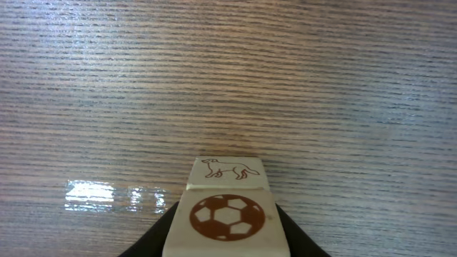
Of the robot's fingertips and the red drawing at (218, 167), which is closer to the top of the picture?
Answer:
the red drawing at (218, 167)
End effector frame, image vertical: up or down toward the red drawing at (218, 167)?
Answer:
up
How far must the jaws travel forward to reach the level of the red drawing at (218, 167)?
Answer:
0.014 meters
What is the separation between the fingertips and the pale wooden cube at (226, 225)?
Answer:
0.025 meters
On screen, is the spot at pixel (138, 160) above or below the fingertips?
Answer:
above
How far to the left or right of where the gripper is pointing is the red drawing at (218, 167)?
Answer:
left 0.004 meters
